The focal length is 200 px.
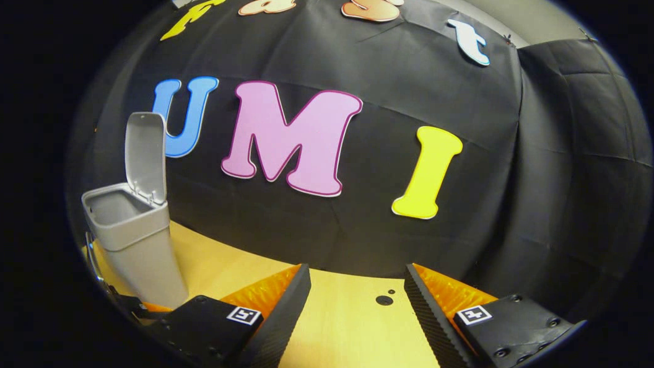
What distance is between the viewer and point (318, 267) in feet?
2.129

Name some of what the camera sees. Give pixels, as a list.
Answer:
- bin [134, 246]
- tabletop [350, 339]
- lid [145, 156]

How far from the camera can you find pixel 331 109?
1.571 ft

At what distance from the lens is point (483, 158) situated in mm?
507

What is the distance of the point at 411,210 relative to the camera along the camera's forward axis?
0.559 m

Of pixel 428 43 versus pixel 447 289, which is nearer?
pixel 447 289

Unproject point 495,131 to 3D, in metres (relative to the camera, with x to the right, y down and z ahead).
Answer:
(0.583, -0.213, 0.481)

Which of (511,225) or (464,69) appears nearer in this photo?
(464,69)

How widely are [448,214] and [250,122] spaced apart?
0.688 metres

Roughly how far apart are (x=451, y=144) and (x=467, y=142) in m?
0.070

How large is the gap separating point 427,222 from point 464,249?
0.261 metres

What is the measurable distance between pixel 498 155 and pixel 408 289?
702mm

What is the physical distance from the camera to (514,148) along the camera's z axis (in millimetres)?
491

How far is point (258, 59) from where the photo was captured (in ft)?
1.461

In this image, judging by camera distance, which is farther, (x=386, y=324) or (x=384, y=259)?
(x=384, y=259)

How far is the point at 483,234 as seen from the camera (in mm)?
581

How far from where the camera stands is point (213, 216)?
0.604 metres

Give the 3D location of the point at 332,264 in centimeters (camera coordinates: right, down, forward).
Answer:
(1.4, 32.1, 64.0)
